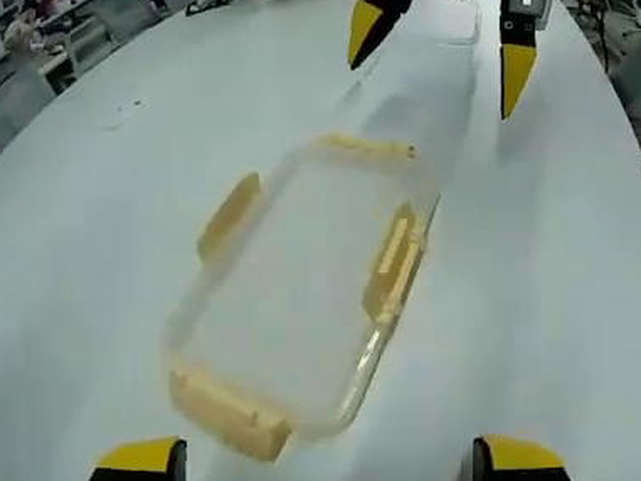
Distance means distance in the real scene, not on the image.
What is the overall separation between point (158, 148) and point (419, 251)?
0.275 metres

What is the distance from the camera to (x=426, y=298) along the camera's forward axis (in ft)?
0.554

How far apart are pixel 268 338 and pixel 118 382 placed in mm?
98

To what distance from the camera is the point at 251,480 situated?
12.9cm

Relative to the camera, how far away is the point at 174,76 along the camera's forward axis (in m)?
0.473

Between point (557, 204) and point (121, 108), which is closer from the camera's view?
point (557, 204)

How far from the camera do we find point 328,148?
0.258 m

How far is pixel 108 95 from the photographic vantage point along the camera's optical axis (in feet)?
1.760

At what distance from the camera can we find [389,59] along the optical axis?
1.149 ft

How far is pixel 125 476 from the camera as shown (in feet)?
0.230

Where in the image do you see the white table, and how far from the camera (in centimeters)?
(68, 239), 27.4 centimeters

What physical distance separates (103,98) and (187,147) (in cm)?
40.3

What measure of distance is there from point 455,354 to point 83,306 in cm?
24.5

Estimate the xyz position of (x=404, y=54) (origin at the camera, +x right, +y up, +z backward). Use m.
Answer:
(0.090, 0.212, -0.355)

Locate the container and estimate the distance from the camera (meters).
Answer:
(303, 290), 0.186 meters

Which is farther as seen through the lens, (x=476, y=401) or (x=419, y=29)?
(x=419, y=29)

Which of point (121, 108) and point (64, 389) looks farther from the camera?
point (121, 108)

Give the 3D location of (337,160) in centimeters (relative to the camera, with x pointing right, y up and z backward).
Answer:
(1.1, 5.7, -24.8)

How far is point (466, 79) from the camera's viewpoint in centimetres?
30.0

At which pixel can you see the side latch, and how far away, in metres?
(396, 259), 0.156 metres
